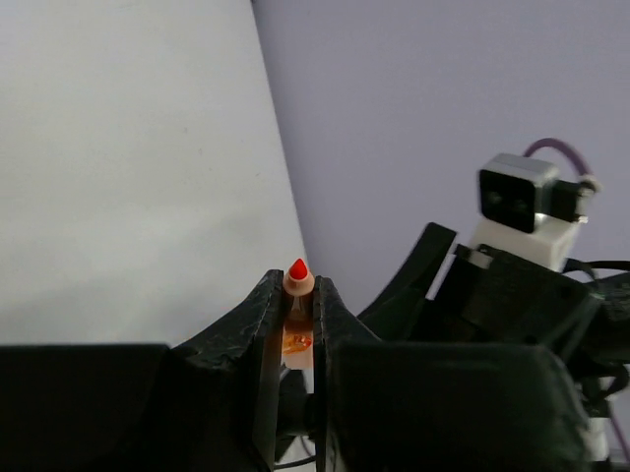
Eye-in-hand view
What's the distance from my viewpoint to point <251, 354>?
76 millimeters
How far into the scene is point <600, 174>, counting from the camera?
637 millimeters
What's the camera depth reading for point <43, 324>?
328 millimeters
